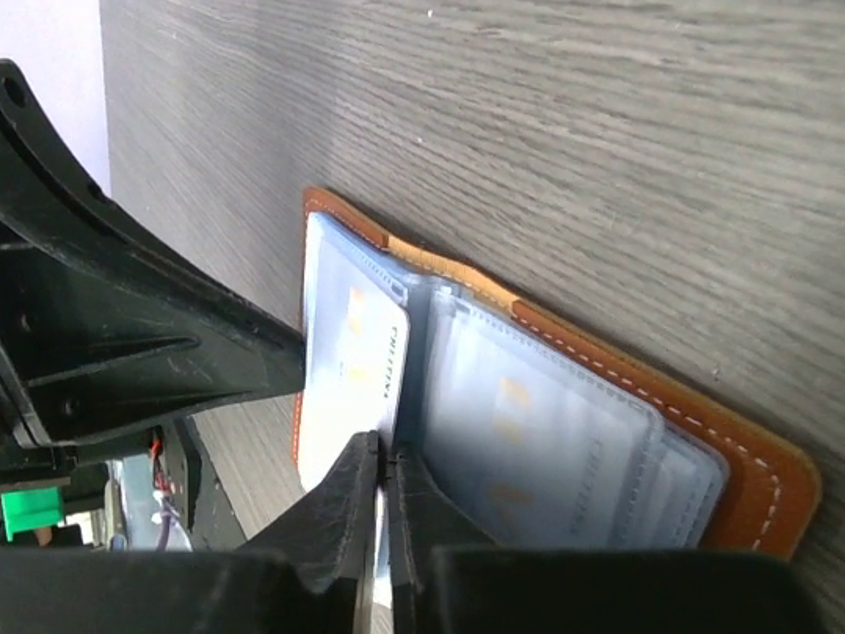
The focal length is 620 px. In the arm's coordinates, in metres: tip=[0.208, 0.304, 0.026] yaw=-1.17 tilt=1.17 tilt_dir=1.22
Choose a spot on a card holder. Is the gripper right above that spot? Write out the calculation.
Card holder: pixel (768, 502)
Spot straight below the gripper: (381, 450)
Offset right in the image ≈ 0.086 m
Offset up in the image ≈ 0.015 m, ignoring height (the point only appears below the landing spot because of the viewpoint)
Image right, in the arm's axes = (cos(yaw), sin(yaw)) = (cos(-1.17), sin(-1.17)) = (0.390, -0.921)
Image up, in the arm's axes = (-sin(yaw), cos(yaw)) = (0.921, 0.390)
Move = offset right * image right + offset up * image up = 0.086 * (0.390, -0.921) + 0.015 * (0.921, 0.390) = (0.047, -0.073) m
Goal = tip + move = (0.208, 0.304) + (0.047, -0.073) = (0.255, 0.231) m
Distance to move = sqrt(0.047^2 + (-0.073)^2) = 0.087 m
Lined up (within 0.02 m)? 0.087 >= 0.02, so no
